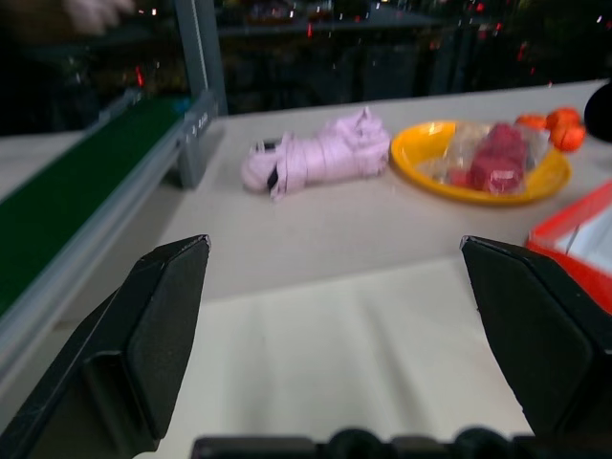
Quick check: how far is the yellow plate at column 466, row 194 from the spot at pixel column 330, row 395?
[A] 478 mm [B] 248 mm
B
How far does the spot at pixel column 331, row 133 lie from the point of view of this shot?
[A] 406 mm [B] 1517 mm [C] 784 mm [D] 2934 mm
A
Is it the case that the spot at pixel column 348, row 136 is closer to the camera than the spot at pixel column 330, row 395?
[A] No [B] Yes
A
